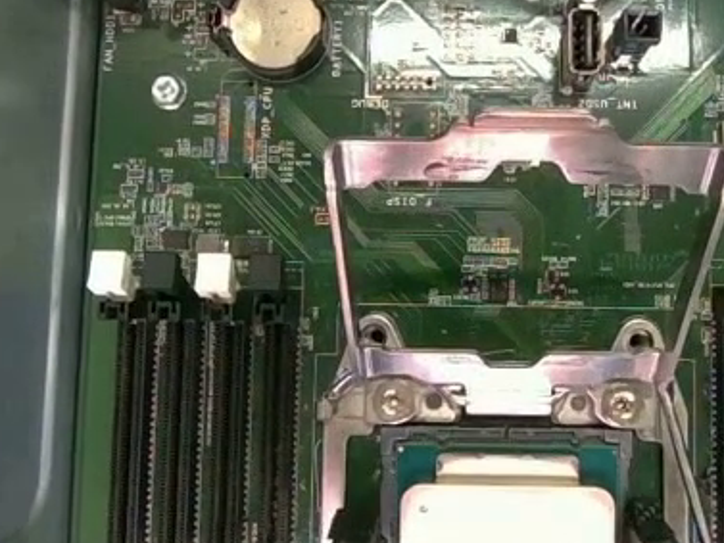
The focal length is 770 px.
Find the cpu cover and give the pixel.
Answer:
(521, 141)

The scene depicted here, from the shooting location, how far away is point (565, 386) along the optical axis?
0.499 ft

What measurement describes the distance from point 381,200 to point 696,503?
9.0 centimetres

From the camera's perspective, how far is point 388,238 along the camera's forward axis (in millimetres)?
163

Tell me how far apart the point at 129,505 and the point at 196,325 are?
0.040m

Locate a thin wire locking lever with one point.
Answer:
(690, 492)

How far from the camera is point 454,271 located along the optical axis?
0.530ft

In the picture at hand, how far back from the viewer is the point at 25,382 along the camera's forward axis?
0.513 ft

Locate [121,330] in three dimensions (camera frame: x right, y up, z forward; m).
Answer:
(-0.049, -0.012, 0.165)

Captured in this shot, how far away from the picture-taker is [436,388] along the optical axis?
0.510ft

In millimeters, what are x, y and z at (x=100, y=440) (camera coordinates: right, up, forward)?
(-53, -35, 167)

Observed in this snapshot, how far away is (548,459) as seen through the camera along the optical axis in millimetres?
148

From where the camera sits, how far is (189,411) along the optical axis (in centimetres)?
16.4

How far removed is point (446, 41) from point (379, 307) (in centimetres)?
6.0

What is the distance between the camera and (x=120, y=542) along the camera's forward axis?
166mm

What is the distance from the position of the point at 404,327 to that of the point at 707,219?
0.069 metres
